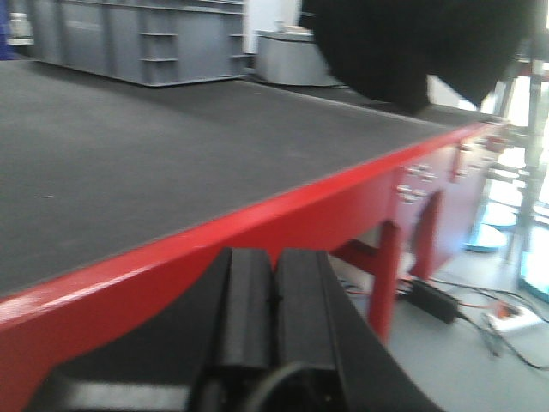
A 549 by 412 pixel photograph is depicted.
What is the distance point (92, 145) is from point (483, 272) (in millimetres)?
1732

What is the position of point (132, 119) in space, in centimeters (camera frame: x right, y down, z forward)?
(-26.5, -13.0, 84.3)

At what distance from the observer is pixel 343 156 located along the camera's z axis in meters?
0.71

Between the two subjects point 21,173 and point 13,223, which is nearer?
point 13,223

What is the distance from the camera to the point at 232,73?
4.648ft

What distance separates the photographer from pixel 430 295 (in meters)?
1.53

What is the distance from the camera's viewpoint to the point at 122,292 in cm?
34.2

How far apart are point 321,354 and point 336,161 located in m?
0.62

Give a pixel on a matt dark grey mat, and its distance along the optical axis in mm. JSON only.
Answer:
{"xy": [129, 146], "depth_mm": 684}

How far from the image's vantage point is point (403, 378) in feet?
0.23

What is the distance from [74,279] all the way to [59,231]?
3.86 inches

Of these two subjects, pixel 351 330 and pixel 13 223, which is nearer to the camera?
pixel 351 330

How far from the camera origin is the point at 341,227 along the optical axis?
599mm

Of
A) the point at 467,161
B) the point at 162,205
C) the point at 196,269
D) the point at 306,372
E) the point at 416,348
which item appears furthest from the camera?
the point at 416,348

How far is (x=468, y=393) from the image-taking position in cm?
116.9

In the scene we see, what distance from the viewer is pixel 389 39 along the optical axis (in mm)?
1004

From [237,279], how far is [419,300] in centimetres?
162.5

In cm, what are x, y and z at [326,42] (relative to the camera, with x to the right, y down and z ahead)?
(15.2, -35.7, 106.1)
